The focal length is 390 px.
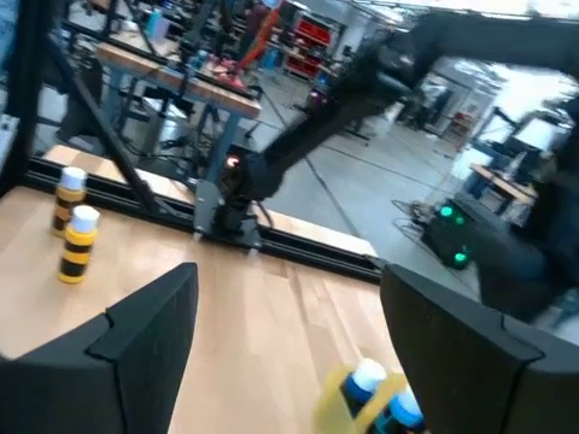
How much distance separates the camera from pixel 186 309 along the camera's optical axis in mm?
90

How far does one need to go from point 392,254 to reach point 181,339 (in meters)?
3.287

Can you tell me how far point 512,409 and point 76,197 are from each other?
0.556 m

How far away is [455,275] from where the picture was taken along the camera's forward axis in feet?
11.260

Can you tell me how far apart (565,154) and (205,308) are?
44.0 centimetres

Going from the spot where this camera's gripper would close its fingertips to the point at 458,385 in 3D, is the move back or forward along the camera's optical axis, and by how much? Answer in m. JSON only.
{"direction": "back", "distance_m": 0.034}

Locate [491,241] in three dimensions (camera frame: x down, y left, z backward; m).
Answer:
(0.020, -0.166, -0.336)

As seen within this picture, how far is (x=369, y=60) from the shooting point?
0.470m

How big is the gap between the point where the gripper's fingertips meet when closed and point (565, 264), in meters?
0.329

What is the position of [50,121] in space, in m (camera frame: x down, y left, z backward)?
(-0.596, 1.486, -2.305)

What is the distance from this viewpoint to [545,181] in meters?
0.356

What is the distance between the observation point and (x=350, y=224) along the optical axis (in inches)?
133.89

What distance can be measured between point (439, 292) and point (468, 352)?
0.017 meters

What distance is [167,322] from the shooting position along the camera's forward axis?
7.7 centimetres

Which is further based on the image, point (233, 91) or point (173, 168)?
point (173, 168)

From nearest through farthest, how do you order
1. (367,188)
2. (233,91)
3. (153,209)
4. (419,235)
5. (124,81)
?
(153,209)
(124,81)
(233,91)
(419,235)
(367,188)

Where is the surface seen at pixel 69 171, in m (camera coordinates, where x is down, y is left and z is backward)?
(-0.060, 0.294, -0.499)

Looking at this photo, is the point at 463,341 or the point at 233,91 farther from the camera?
the point at 233,91

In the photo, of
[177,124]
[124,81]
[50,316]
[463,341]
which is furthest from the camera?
[177,124]

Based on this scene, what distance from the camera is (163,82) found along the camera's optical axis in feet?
5.572

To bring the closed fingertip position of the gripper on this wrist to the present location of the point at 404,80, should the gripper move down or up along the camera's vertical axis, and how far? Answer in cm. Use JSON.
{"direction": "up", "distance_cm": 18.0}

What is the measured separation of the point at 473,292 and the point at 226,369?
3250 mm

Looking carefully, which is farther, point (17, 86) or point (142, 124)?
point (142, 124)

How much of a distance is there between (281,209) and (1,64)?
1.974 m

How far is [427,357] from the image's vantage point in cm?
8.6

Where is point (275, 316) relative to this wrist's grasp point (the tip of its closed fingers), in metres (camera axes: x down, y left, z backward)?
(0.134, 0.023, -0.489)

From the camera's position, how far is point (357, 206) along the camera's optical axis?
3878 millimetres
